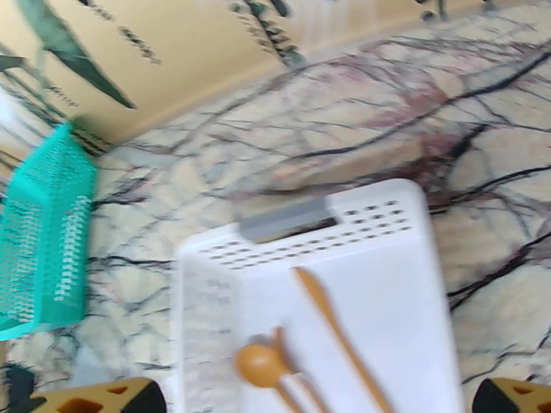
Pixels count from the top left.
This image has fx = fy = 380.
- nearer to end effector the spoon at <259, 364> vs the white tray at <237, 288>: spoon
